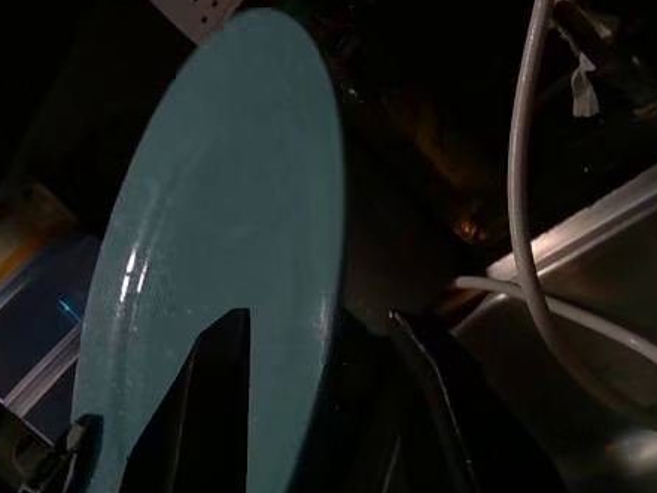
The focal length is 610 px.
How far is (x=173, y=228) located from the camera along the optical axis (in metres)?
0.236

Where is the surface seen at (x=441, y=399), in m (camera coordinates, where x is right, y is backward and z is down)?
(0.015, -0.083, 0.021)

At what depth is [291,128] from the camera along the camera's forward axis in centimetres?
17.0

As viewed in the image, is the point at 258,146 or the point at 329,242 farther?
the point at 258,146

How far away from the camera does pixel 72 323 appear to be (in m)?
0.677

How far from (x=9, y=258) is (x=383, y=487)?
491 mm

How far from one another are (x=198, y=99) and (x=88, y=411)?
0.470 ft

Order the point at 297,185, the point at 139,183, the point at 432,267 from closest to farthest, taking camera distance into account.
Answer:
the point at 297,185
the point at 139,183
the point at 432,267

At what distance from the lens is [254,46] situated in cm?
19.3

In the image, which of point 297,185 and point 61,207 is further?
point 61,207

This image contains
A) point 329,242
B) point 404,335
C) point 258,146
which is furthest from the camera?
point 258,146

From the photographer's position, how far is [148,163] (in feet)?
0.831

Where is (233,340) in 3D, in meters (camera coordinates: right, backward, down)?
(-0.015, -0.093, 0.015)

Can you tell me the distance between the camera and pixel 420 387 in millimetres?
88

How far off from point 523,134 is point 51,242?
0.547 metres

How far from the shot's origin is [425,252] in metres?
0.513

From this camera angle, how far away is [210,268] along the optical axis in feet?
0.694

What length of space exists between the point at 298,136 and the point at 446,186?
36.2 cm

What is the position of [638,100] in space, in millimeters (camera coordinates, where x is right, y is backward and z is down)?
(220, -448, -105)

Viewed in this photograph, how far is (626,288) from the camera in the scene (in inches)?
17.38

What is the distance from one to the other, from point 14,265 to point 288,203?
0.595 m
